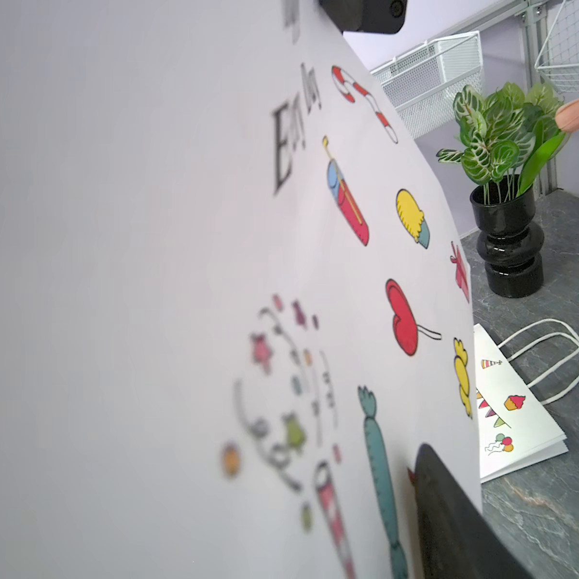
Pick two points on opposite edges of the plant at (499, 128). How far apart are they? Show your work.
Physical span ~ 15.6 cm
Edges: (459, 92), (542, 167)
Span in the image = sqrt((542 - 459)**2 + (167 - 92)**2) = 112 px
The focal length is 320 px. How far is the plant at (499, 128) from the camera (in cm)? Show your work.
Distance = focal length * physical span / span in the image = 320 * 15.6 / 112 = 44.6 cm
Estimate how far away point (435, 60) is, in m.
0.625
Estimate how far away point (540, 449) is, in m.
0.371
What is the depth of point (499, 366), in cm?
47.4
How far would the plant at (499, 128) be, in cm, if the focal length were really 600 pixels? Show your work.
Distance = focal length * physical span / span in the image = 600 * 15.6 / 112 = 83.6 cm
